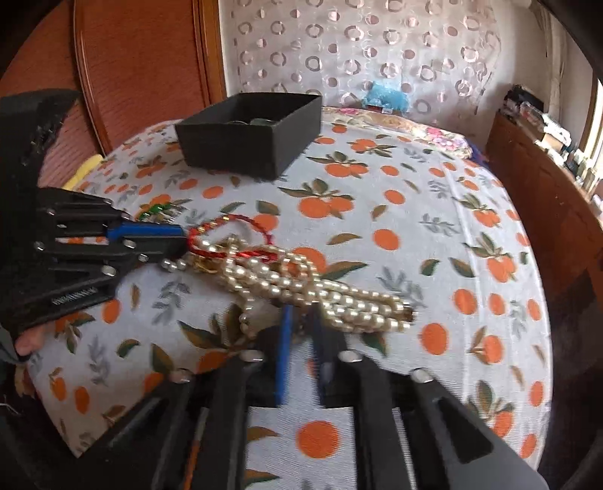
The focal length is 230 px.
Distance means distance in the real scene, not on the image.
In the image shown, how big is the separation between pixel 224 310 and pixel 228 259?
0.031 m

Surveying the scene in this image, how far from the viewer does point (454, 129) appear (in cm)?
142.9

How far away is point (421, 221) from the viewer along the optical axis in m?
0.177

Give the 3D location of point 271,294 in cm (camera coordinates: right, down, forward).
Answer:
(-1.6, 2.3, 13.2)

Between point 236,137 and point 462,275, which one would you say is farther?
point 236,137

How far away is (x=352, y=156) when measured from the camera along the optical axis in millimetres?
243

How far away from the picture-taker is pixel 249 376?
0.069 metres

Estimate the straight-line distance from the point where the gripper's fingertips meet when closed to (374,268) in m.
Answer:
0.059

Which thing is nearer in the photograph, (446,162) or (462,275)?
(462,275)

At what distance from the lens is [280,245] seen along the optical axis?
6.39 inches

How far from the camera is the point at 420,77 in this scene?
4.125ft

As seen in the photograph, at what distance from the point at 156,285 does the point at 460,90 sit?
7.078ft

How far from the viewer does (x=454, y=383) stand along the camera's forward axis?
0.098 m

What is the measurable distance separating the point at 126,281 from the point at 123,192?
0.153m

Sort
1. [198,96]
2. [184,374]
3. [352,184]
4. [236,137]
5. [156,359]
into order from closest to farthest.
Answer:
[184,374] → [156,359] → [236,137] → [352,184] → [198,96]

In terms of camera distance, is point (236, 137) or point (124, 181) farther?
point (124, 181)

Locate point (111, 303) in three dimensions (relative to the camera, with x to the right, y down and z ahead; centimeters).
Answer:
(-14.4, 3.8, 13.1)

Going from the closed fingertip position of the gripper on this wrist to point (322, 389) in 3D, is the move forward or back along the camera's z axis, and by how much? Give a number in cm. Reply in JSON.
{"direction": "back", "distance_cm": 6.1}

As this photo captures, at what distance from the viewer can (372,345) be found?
0.387 feet

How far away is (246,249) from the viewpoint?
0.154 meters

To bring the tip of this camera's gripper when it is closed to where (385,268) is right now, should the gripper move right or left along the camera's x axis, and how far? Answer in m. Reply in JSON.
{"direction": "right", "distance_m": 0.057}

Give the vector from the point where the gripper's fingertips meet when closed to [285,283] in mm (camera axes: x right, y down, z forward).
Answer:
(-10, -20, 4)

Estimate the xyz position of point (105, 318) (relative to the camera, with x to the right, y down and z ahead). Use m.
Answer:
(-0.145, 0.048, 0.123)

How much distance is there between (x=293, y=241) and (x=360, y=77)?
2.007 meters

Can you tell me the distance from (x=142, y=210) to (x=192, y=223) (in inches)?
2.92

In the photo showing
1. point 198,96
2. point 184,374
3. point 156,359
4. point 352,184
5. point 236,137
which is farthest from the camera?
point 198,96

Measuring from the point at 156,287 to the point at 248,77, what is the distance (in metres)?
2.309
